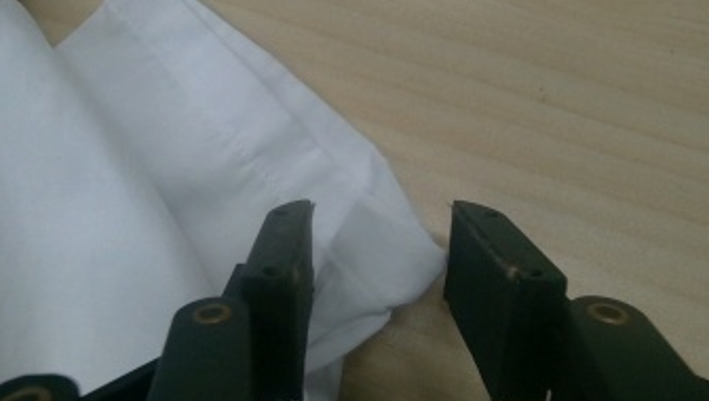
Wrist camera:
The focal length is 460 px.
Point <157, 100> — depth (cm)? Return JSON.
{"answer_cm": 13.6}
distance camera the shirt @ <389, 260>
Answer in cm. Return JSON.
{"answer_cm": 10.8}
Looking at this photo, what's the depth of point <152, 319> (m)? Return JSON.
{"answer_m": 0.093}
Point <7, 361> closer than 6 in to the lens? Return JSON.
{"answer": true}
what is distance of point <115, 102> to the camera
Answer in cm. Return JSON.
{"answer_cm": 13.6}
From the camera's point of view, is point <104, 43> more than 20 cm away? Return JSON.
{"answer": false}
